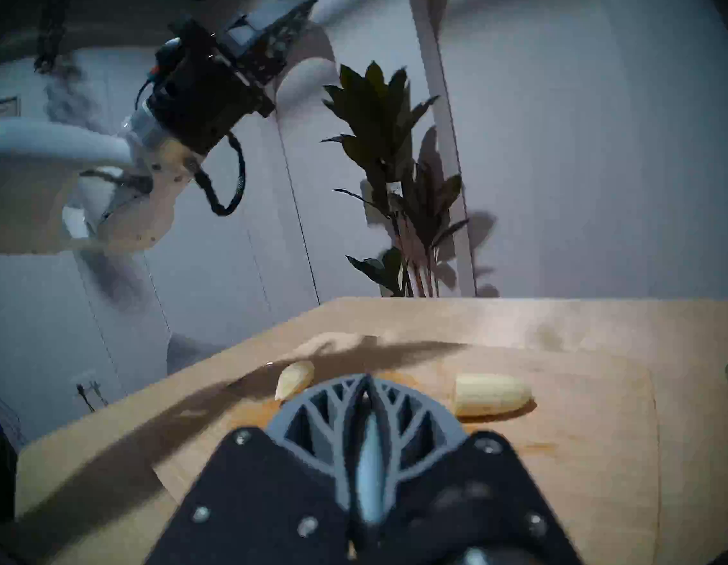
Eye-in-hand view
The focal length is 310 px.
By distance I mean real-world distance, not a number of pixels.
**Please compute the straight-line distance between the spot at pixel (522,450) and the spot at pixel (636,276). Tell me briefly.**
Roughly 1.49 meters in a straight line.

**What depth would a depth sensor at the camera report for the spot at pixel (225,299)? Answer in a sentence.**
It's 2.39 meters away.

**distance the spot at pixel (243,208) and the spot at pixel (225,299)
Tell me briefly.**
Roughly 0.75 meters in a straight line.

